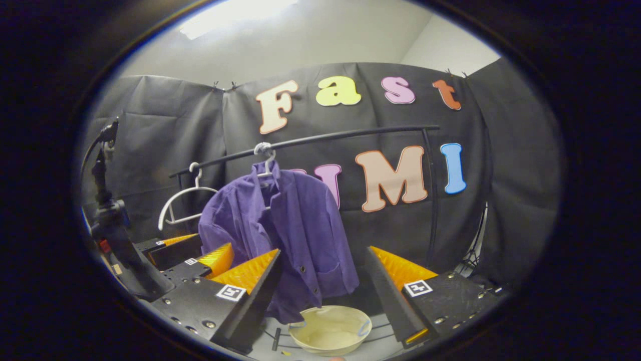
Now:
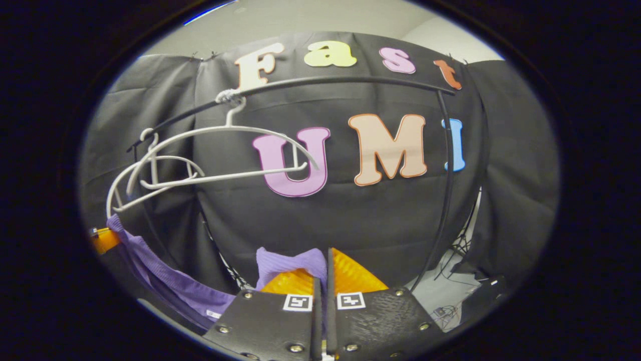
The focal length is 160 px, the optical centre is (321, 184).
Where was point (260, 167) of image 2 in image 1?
hidden
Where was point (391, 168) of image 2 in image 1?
[394, 196]
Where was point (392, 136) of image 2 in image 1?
[394, 168]
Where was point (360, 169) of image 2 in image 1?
[366, 198]
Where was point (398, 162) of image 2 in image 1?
[400, 190]
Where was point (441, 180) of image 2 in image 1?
[443, 202]
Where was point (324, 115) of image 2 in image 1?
[335, 153]
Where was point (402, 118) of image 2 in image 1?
[402, 150]
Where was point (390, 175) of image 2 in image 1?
[393, 202]
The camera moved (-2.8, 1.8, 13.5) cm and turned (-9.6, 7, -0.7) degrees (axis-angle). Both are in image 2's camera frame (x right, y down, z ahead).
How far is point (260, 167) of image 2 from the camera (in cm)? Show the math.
In image 1: hidden, so can't triangulate
Estimated depth ~ 60.6 cm
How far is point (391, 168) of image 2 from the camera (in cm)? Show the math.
In image 1: (394, 196)
Lens distortion: small
With the camera's turn undone = (394, 196) rotated by (9.6, -7, 0.7) degrees = (372, 170)
Disparity in x = 372 - 391 = -19 px
Pixels from centre = 372 - 321 = 51 px
Depth = (focal length * move right - pixels from centre * move ahead) / disparity = (160 * (-2.8) - 51 * 13.5) / (-19) = (-448 - 688.5) / (-19) = -1136.5 / (-19) = 59.8 cm
